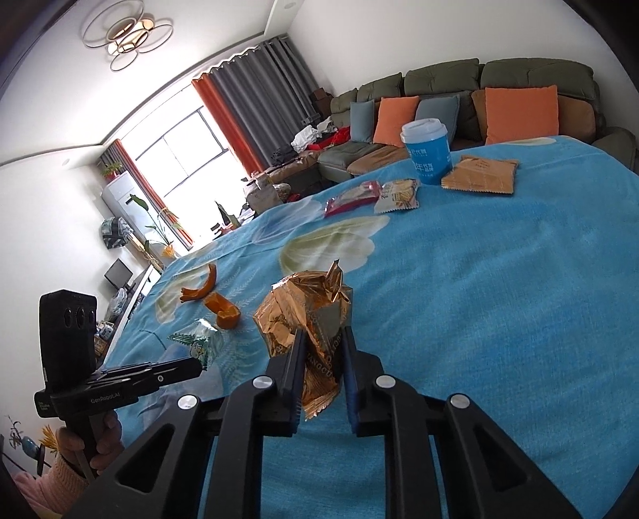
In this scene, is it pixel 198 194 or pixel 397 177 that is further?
pixel 198 194

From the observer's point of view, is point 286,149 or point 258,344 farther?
point 286,149

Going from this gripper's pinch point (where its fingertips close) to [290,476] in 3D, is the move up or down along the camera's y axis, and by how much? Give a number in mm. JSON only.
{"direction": "down", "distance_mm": 80}

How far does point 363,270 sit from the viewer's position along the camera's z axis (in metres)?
0.21

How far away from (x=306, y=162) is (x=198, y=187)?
7.532 ft

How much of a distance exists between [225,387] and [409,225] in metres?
0.23

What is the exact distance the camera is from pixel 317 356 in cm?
11.4

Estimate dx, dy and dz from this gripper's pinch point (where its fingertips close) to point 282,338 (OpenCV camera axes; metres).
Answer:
(-0.023, -0.001, 0.007)

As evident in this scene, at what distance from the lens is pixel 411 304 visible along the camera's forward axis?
0.530ft

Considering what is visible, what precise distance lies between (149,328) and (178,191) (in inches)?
156.74

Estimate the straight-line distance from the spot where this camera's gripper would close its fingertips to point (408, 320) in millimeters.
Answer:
61

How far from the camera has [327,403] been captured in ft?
0.35

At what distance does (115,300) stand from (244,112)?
3029mm

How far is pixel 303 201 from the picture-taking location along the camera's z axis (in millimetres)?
402

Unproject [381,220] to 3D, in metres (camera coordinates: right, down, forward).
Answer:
(0.065, -0.061, 0.258)

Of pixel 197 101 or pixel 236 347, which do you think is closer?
pixel 236 347

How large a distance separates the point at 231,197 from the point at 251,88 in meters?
1.84

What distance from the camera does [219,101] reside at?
8.741 ft

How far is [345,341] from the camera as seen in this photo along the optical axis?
0.354 feet

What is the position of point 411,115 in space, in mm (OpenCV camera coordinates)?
(594, -1066, 1285)

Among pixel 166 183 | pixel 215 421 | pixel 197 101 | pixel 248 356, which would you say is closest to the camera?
pixel 215 421

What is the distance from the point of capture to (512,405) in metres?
0.08

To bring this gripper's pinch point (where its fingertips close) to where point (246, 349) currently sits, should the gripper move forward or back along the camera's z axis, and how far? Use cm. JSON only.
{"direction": "forward", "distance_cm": 7.6}

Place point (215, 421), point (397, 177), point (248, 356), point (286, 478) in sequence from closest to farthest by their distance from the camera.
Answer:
point (215, 421), point (286, 478), point (248, 356), point (397, 177)

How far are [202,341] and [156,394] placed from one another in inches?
5.35

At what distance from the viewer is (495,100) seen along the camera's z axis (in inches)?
27.69

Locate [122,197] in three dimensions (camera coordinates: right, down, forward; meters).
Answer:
(-2.805, -1.113, 2.458)
